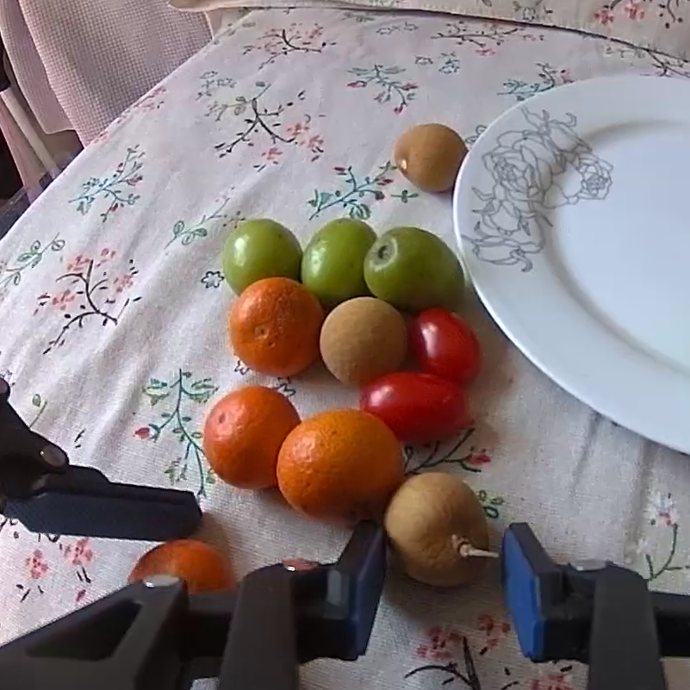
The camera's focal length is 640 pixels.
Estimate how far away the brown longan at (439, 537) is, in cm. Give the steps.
Real size ~ 3.0 cm
Edges: (422, 473), (453, 586)
Apparent size = sqrt((453 - 422)**2 + (586 - 473)**2) = 117 px
Depth = focal length * real size / apparent size = 640 * 3.0 / 117 = 16.4 cm
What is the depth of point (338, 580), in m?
0.10
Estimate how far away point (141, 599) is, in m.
0.08
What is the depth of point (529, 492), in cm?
18.1
